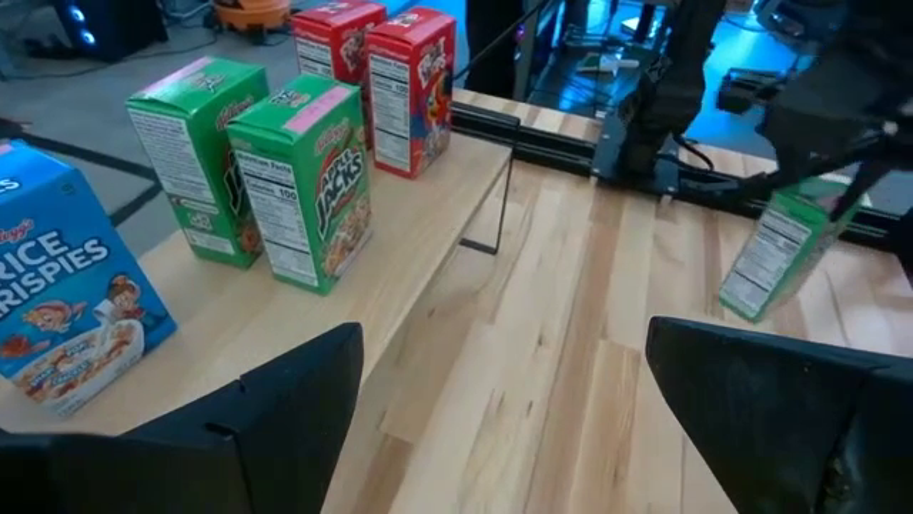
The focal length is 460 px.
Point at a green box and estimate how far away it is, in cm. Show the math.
Position in the image: (778, 254)
Opposite edges: (733, 311), (830, 181)
Size in pixels = √((830 - 733)² + (311 - 181)²) = 162 px
Physical size ≈ 13.8 cm
Depth = focal length × physical size / size in pixels = 460 × 13.8 / 162 = 39.2 cm
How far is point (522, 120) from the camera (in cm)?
81.7
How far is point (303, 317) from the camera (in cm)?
30.6
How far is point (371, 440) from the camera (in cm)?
40.2
